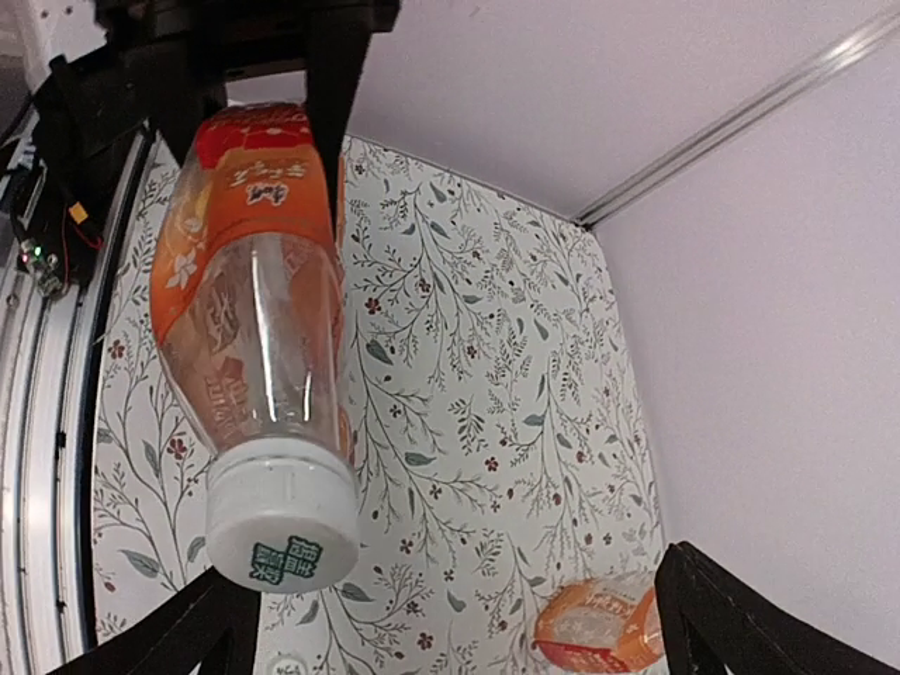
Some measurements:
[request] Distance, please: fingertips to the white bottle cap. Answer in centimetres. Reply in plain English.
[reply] The gap is 4.4 centimeters.
